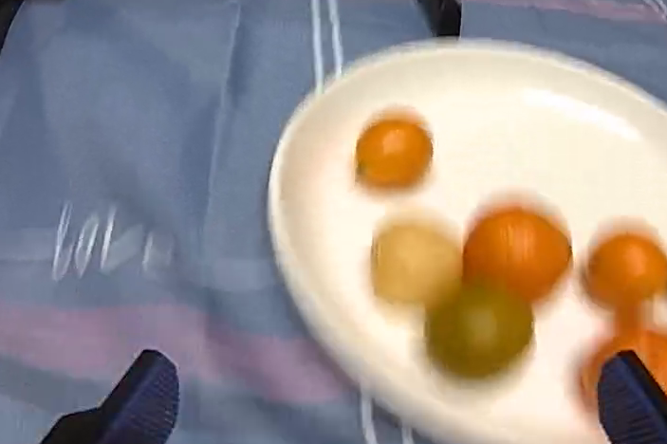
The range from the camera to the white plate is 0.329 m.
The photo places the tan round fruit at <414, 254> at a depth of 0.218 m.
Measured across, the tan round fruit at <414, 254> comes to 0.035 m.
